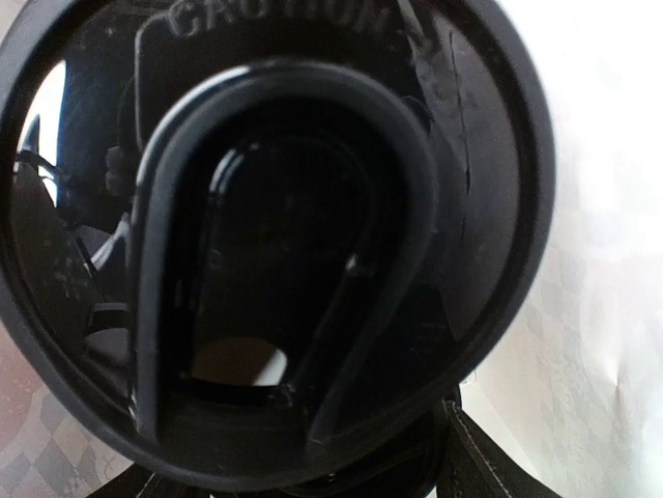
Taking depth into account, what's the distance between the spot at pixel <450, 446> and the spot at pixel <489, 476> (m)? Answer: about 0.015 m
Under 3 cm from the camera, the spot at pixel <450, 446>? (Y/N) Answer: N
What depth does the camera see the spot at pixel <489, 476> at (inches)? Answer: about 2.2 in
